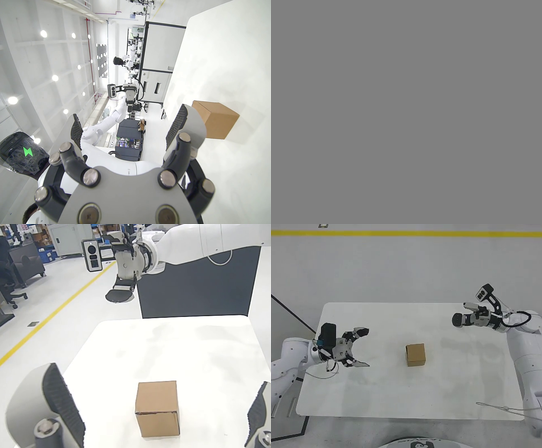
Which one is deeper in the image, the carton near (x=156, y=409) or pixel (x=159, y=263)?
pixel (x=159, y=263)
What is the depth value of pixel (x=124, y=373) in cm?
56.5
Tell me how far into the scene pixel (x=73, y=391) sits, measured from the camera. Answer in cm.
54.4
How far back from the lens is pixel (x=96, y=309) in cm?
276.1
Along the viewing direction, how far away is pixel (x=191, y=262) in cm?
119.8
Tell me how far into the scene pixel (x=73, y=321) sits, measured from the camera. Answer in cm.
258.5
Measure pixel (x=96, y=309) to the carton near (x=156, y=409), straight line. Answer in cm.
253.2
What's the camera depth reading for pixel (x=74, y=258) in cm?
612.5
